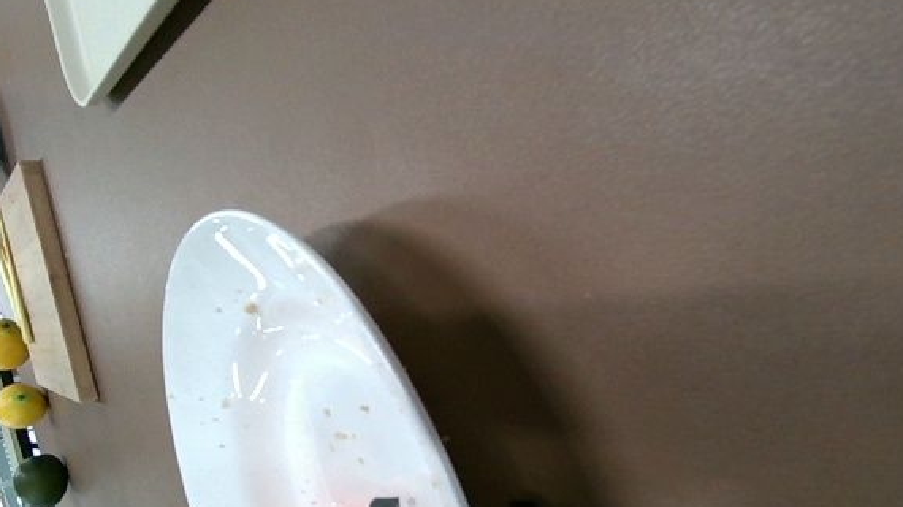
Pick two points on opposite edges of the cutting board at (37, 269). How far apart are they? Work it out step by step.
Physical size ≈ 23.7 cm
Edges: (14, 172), (69, 398)
Size in the image = √((69 − 14)² + (398 − 172)²) = 233 px
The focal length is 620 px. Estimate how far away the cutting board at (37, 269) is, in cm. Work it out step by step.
Depth = focal length × physical size / size in the image = 620 × 23.7 / 233 = 63.1 cm
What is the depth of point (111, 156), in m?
0.396
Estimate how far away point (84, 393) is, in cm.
60.1
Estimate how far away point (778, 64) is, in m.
0.101
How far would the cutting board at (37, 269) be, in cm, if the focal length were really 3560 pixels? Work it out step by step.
Depth = focal length × physical size / size in the image = 3560 × 23.7 / 233 = 362.1 cm
